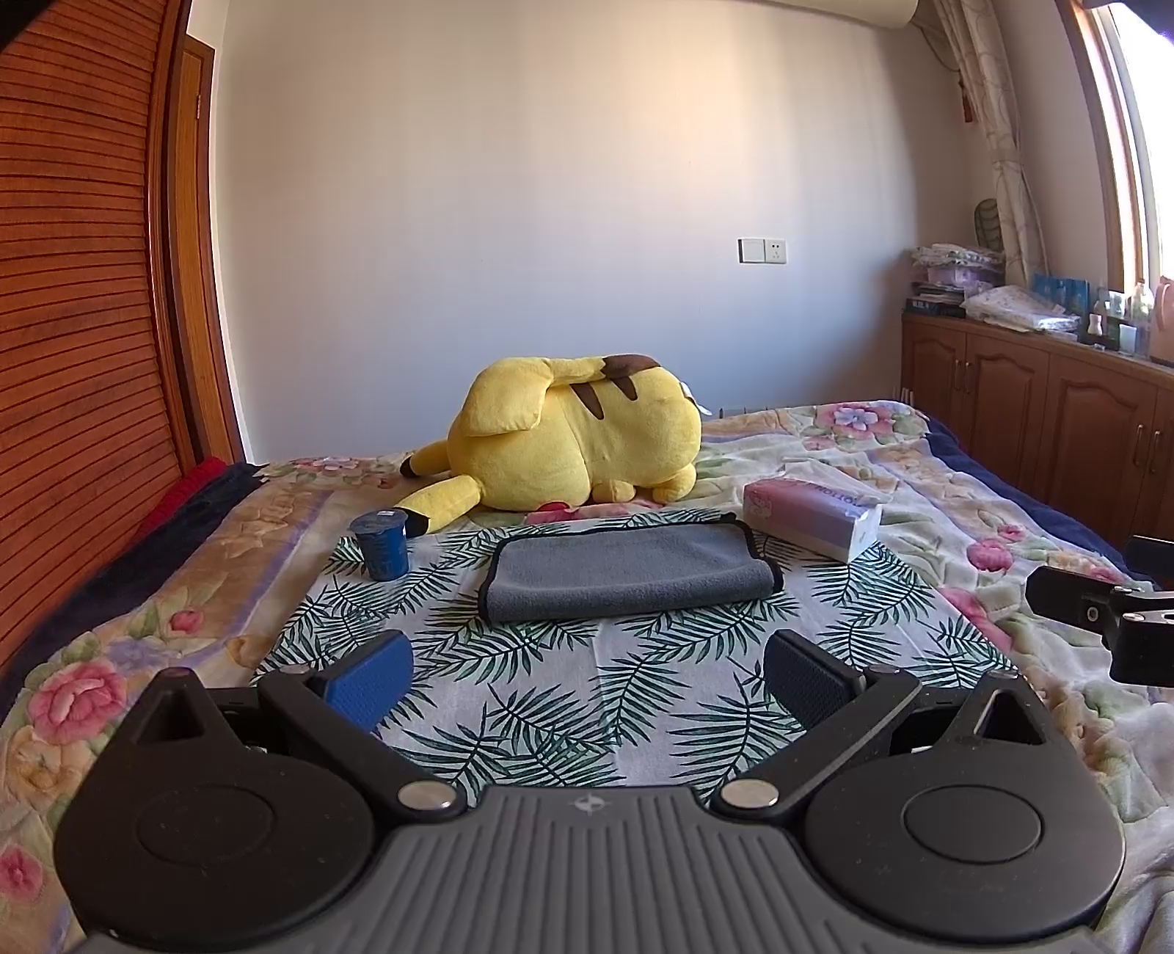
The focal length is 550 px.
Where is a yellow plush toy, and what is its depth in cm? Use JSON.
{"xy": [579, 434], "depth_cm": 79.3}
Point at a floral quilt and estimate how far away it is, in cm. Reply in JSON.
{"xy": [990, 529], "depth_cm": 63.8}
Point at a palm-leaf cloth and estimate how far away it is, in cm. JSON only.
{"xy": [587, 674], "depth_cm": 43.0}
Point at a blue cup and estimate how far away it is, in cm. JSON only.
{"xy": [382, 543], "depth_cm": 57.1}
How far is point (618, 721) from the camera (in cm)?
37.8
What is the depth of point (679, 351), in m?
1.77
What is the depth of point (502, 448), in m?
0.75
